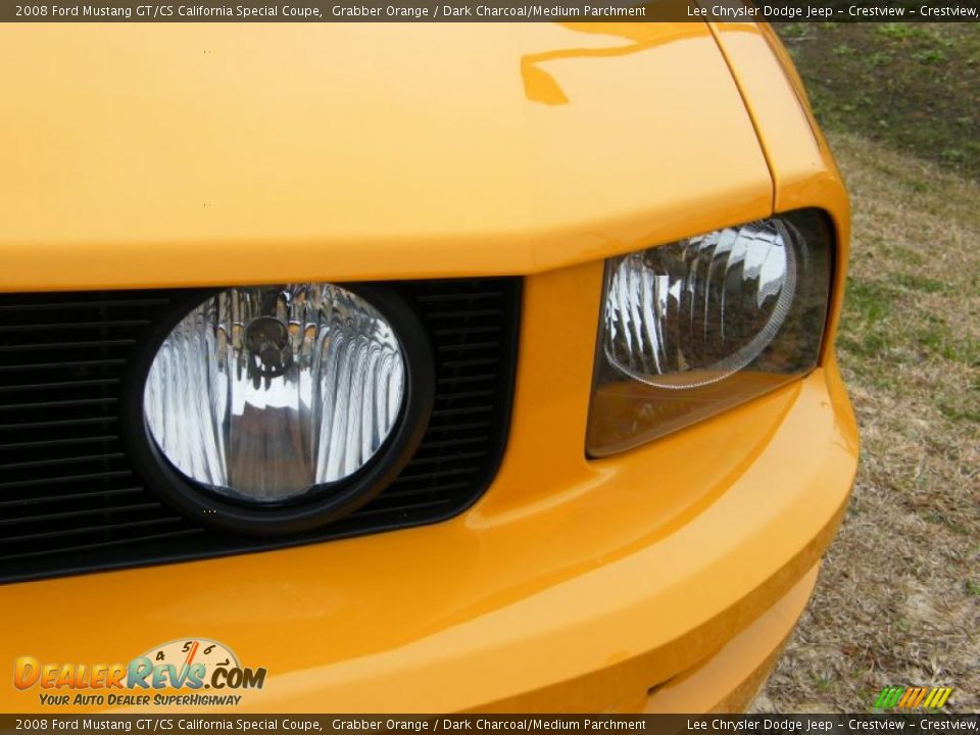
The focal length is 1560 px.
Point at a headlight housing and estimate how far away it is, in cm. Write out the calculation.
Location: (281, 402)
Opposite edges: (136, 447), (430, 357)
Size in pixels = √((430 - 136)² + (447 - 357)²) = 307 px
Physical size ≈ 18.5 cm
Depth = focal length · physical size / size in pixels = 1560 · 18.5 / 307 = 94.0 cm
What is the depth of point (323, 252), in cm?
86.2
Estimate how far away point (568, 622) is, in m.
0.94
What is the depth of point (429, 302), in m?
0.94
